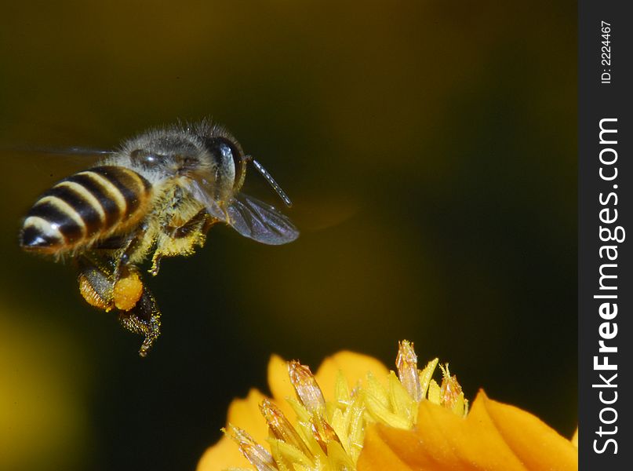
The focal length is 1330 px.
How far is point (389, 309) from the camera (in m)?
0.087
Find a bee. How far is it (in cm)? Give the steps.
Pixel: (150, 214)
Edge pixels: (26, 250), (261, 167)
Apparent size = sqrt((261 - 26)^2 + (250 - 167)^2) = 249 px
Actual size ≈ 1.1 cm
Depth = focal length * actual size / apparent size = 1330 * 1.1 / 249 = 5.9 cm
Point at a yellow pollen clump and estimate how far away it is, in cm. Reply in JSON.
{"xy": [128, 291], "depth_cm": 5.7}
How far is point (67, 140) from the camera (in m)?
0.064
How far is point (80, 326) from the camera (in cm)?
8.3
